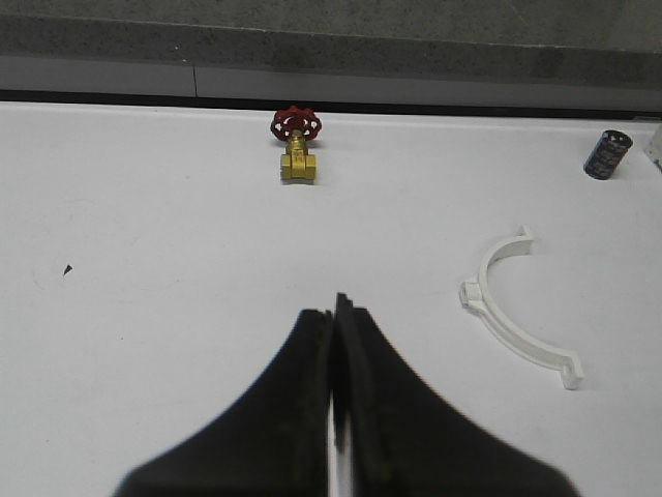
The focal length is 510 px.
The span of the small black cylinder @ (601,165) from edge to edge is 2.8 centimeters.
